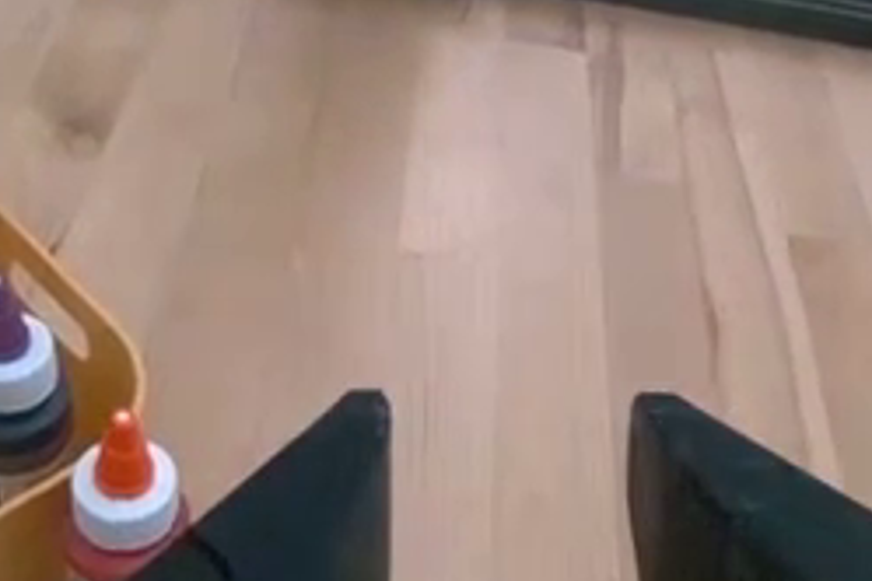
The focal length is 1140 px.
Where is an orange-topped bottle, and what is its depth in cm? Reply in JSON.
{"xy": [127, 516], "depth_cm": 28.9}
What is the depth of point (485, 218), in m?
0.535
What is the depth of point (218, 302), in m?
0.472
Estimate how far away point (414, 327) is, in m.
0.478
